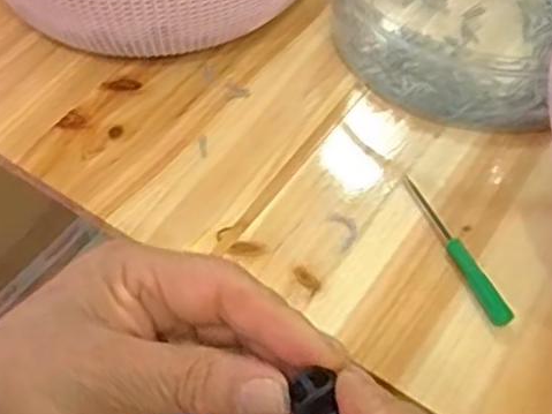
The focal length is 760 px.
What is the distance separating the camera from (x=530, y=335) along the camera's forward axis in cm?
36.6

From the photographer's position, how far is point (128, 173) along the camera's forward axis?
0.433 metres

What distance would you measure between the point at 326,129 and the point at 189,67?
10.1 cm

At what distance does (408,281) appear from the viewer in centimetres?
38.5

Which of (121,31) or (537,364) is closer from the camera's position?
(537,364)

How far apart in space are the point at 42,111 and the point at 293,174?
0.164 metres

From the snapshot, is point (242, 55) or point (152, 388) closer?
point (152, 388)

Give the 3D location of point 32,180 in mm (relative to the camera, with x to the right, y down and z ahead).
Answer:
(-142, -16, 435)

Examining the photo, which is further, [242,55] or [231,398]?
[242,55]

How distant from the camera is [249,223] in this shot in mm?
407

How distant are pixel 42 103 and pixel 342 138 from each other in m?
0.188

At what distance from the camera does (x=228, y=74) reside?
0.479 metres

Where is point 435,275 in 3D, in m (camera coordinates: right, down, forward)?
(0.080, 0.034, 0.388)

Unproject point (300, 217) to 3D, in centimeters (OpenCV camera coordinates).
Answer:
(1.3, 0.6, 41.0)

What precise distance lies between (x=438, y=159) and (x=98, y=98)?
0.210m

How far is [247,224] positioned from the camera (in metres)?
0.407

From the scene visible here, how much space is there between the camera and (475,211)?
413 millimetres

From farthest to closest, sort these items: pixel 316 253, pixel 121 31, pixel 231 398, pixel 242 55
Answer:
pixel 242 55 > pixel 121 31 > pixel 316 253 > pixel 231 398

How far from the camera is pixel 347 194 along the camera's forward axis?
1.371ft

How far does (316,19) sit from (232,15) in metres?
0.081

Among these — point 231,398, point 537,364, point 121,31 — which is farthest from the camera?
point 121,31

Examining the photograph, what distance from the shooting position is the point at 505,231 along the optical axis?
0.402 metres

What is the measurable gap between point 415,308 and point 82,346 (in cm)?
19.1
